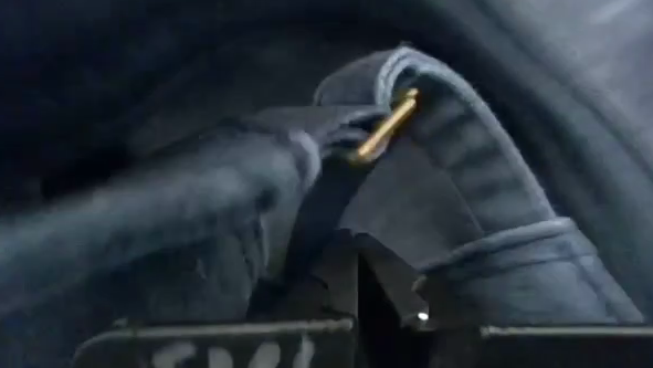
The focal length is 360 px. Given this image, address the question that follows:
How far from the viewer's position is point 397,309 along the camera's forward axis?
2.55 inches

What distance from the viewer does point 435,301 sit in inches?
2.58

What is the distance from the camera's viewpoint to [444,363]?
0.155ft

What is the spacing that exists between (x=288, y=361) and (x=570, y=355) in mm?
29

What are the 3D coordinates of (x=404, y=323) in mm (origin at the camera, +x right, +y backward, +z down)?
(14, -62, 24)

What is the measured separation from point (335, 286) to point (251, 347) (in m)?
0.036

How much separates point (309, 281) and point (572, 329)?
4.6 centimetres

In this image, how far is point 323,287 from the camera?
7.0 centimetres

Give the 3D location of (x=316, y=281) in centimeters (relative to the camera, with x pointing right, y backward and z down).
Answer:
(-0.2, -7.2, 2.0)

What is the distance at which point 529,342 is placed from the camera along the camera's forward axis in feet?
0.119

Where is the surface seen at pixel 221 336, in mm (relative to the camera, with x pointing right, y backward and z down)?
(-10, -35, 15)

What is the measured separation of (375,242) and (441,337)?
0.049 m

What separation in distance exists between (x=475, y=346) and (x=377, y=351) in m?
0.044

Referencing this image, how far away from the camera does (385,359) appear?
73mm

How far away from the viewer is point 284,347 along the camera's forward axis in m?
0.036

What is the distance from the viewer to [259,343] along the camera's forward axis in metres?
0.036

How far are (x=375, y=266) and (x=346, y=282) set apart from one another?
1.1cm

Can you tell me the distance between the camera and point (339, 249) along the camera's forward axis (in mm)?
91
